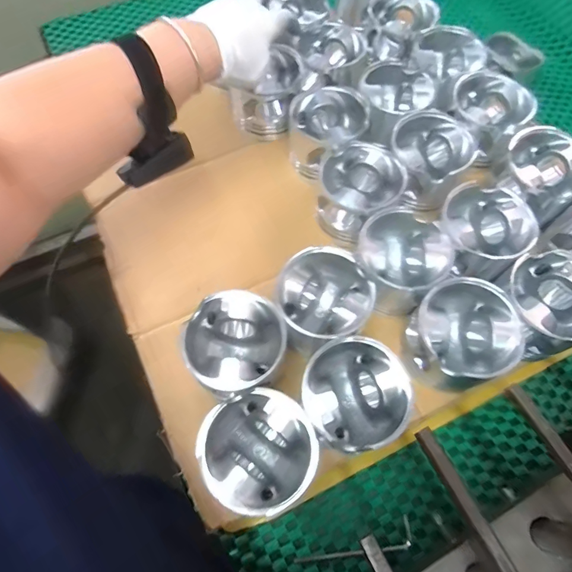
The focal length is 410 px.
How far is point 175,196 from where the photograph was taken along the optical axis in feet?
1.642

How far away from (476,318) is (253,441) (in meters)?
0.237

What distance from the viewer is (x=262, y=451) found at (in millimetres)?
360

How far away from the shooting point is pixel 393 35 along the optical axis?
1.796 ft

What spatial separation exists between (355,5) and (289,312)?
1.624 ft

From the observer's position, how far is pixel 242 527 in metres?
0.429

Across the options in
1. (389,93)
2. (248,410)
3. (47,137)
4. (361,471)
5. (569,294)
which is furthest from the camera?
(389,93)

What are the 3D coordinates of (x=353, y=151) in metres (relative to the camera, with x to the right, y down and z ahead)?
(0.075, -0.149, 0.450)

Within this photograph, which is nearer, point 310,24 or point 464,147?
point 464,147

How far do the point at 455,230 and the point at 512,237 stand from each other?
0.199 ft

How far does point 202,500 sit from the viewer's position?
14.16 inches

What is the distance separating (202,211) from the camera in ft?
1.582

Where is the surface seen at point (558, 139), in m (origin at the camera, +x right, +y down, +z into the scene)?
(0.298, -0.160, 0.447)

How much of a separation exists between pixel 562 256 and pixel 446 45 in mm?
346

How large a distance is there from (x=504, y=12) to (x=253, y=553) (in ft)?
3.317

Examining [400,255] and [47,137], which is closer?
[47,137]

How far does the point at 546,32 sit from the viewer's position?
76.4 centimetres

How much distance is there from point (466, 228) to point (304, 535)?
1.169 ft

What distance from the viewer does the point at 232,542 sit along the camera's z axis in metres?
0.422

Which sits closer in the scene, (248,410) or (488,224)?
(248,410)

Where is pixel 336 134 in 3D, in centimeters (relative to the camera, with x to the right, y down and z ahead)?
(5.6, -16.9, 45.3)

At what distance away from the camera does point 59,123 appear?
294 mm

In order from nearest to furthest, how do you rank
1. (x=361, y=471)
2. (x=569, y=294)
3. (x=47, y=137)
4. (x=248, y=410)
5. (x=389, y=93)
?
1. (x=47, y=137)
2. (x=248, y=410)
3. (x=569, y=294)
4. (x=361, y=471)
5. (x=389, y=93)
